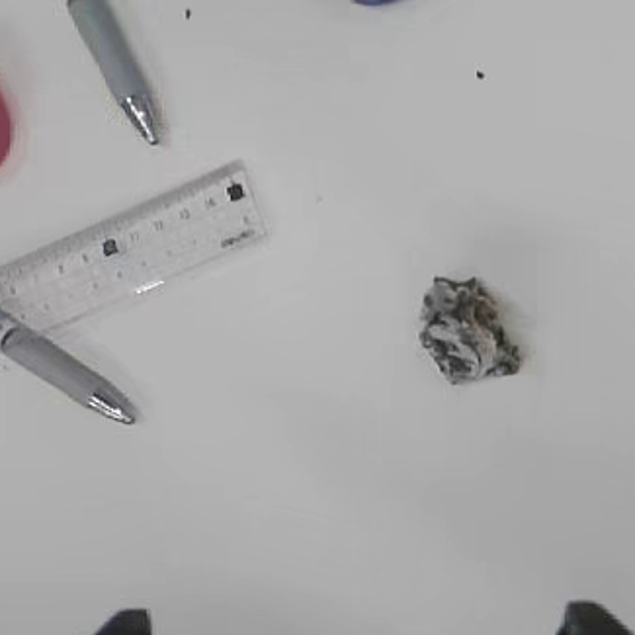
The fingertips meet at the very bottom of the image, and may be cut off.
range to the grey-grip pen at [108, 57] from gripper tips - 27.4 centimetres
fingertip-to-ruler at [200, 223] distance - 24.4 centimetres
